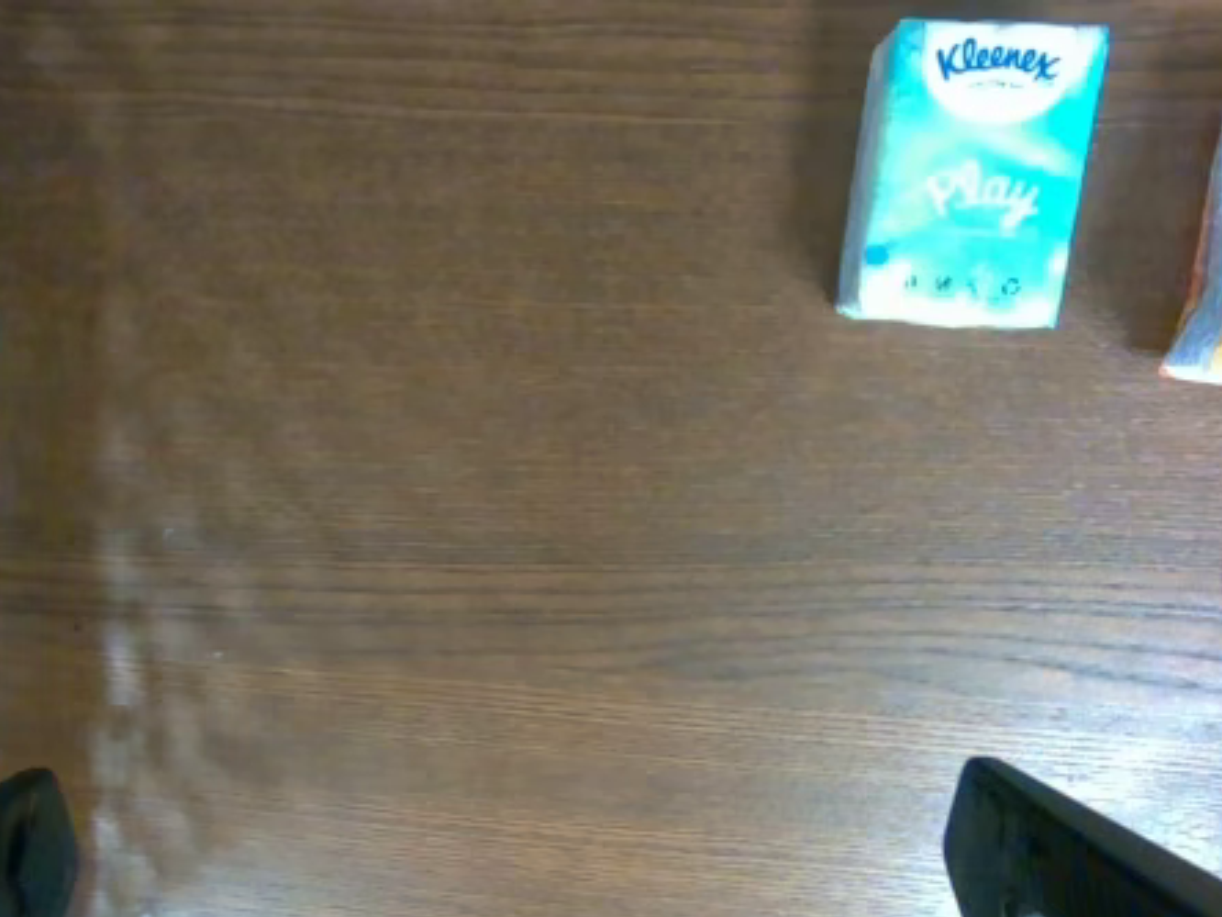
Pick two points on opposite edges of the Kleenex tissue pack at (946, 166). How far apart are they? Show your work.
True size ≈ 5.5 cm
Endpoints: (860, 154), (1080, 187)
Apparent size = √((1080 − 860)² + (187 − 154)²) = 222 px
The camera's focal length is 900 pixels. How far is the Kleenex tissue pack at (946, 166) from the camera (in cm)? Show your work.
Depth = focal length × true size ÷ apparent size = 900 × 5.5 ÷ 222 = 22.3 cm
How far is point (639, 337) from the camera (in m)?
0.274
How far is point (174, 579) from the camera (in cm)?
30.5
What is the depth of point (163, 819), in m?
0.322
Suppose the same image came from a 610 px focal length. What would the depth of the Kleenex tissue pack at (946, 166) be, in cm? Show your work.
Depth = focal length × true size ÷ apparent size = 610 × 5.5 ÷ 222 = 15.1 cm
